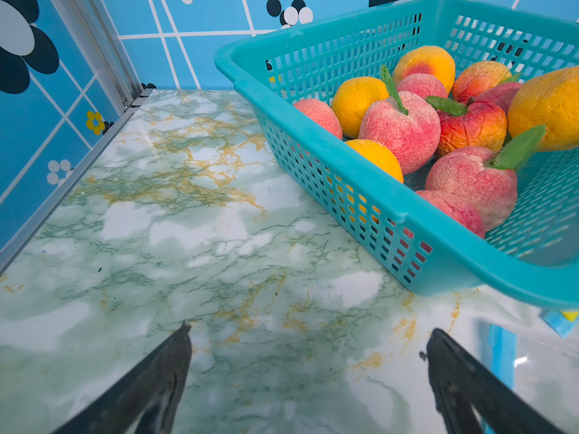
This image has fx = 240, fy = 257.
<question>What's the distance from my viewpoint to the spot at (574, 318)?
[A] 80 mm
[B] 40 mm
[C] 162 mm</question>
<answer>[C]</answer>
<question>How far is the spot at (411, 383) to the spot at (367, 172)?
[A] 263 mm
[B] 128 mm</question>
<answer>[B]</answer>
<question>Looking at this photo, is the spot at (367, 172) farther from the camera than the spot at (518, 17)?
[A] Yes
[B] No</question>
<answer>[B]</answer>
<question>I want to know how far the spot at (506, 320) is from the camera.
[A] 86 mm
[B] 168 mm</question>
<answer>[B]</answer>
